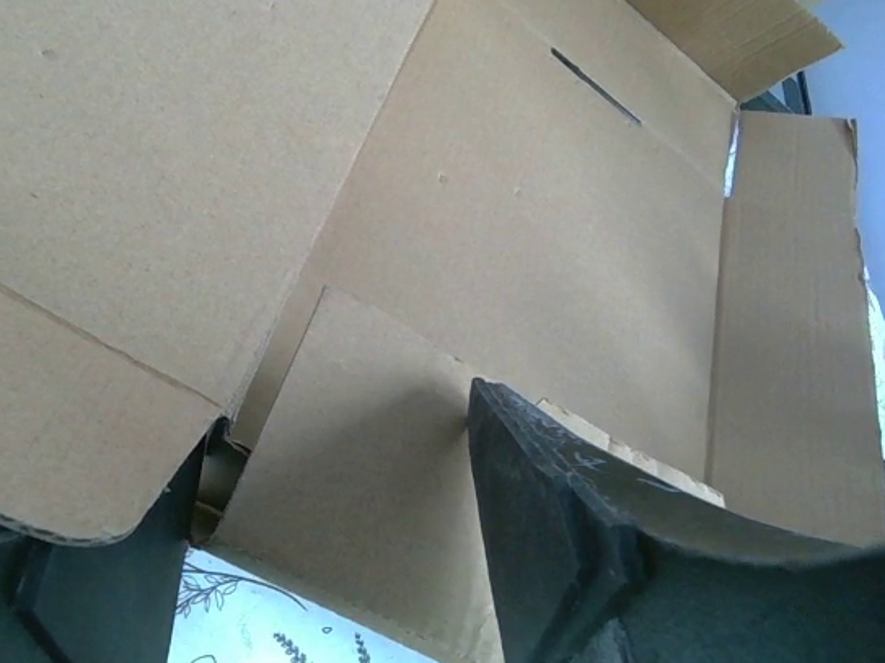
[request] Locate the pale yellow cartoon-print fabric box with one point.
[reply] I don't see any pale yellow cartoon-print fabric box in this image.
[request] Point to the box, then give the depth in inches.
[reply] (362, 450), 5.3 inches
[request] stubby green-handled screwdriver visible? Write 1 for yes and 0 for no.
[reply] 0
